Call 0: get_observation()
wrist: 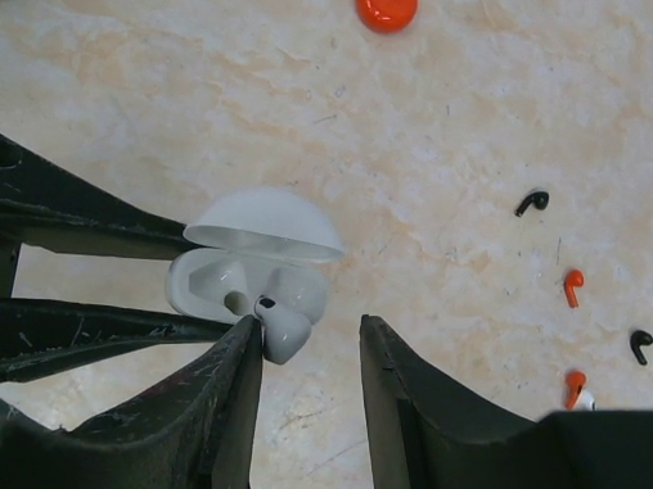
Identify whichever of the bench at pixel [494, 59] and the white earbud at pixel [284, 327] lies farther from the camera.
bench

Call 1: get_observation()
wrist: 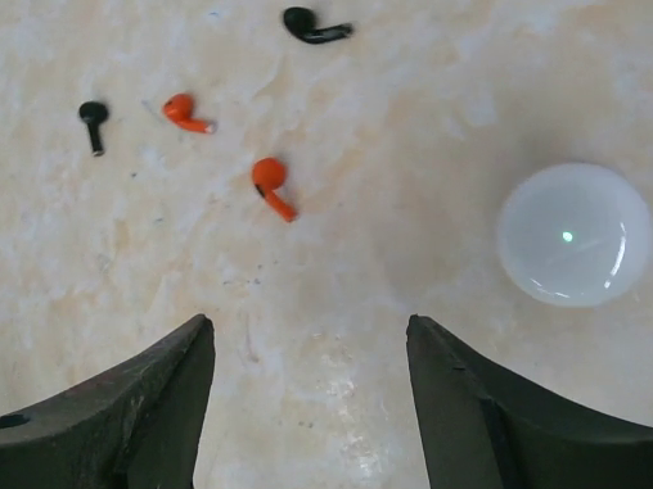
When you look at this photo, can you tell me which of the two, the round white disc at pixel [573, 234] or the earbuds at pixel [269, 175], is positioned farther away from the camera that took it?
earbuds

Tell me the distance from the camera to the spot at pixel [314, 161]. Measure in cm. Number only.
23.8

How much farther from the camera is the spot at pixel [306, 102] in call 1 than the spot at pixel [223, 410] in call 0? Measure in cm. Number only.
15.2

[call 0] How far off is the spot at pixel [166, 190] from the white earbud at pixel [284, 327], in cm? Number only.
23.4

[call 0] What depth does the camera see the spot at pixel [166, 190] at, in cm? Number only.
34.9

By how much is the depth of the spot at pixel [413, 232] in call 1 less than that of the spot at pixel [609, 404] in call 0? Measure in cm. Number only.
21.6

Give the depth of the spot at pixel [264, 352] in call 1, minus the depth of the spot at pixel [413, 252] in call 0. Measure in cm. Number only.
-13.7

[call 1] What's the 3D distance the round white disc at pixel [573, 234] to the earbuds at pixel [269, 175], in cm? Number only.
13.4

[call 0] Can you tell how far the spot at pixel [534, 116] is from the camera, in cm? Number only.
43.1

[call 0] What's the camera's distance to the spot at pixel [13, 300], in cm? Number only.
12.0

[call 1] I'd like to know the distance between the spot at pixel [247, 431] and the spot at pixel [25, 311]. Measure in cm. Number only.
21.3

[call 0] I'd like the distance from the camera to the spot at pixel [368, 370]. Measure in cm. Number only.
12.2

